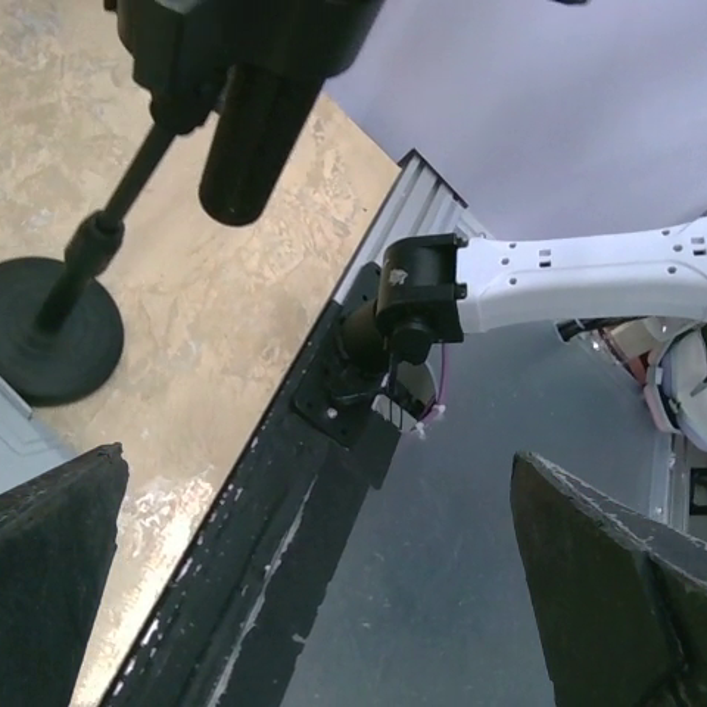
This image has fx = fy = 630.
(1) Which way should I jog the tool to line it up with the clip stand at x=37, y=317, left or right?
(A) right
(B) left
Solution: B
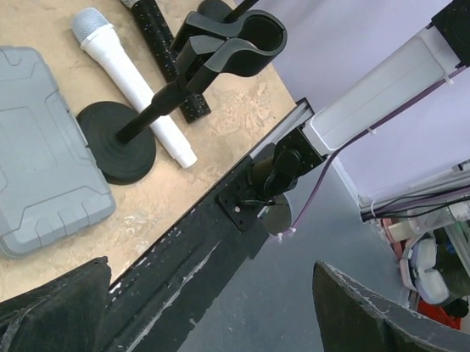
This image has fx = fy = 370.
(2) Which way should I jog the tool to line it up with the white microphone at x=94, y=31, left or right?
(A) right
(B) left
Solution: B
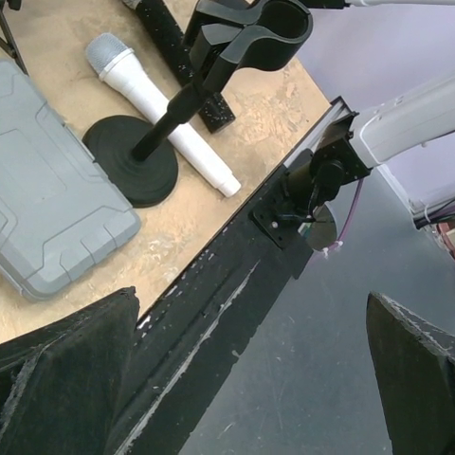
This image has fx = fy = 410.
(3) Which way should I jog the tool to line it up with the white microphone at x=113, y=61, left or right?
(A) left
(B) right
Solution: A
